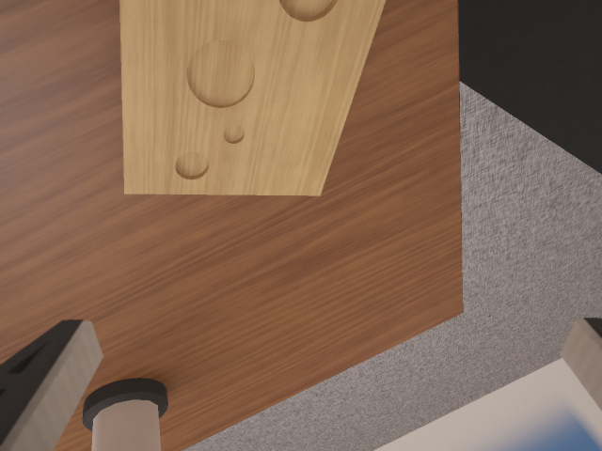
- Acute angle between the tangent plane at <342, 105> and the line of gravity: 90 degrees
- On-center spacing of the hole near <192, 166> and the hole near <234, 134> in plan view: 4 centimetres
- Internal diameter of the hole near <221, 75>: 4 centimetres
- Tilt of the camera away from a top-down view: 46 degrees
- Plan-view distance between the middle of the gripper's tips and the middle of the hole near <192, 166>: 9 centimetres
